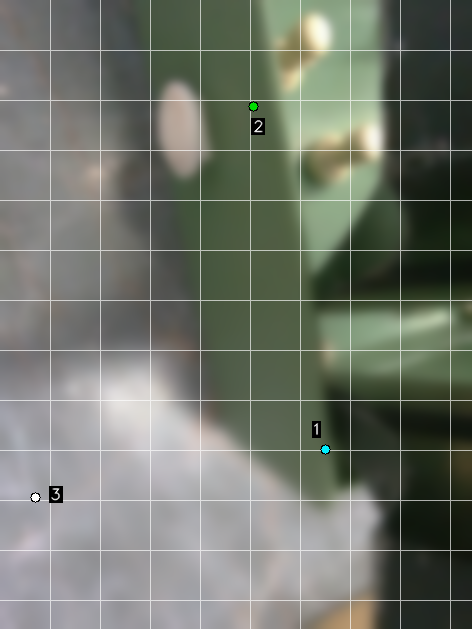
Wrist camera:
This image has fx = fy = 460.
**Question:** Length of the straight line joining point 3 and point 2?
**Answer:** 124 mm

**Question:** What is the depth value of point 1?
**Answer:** 100 mm

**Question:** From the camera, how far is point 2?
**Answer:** 95 mm

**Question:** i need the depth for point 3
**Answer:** 136 mm

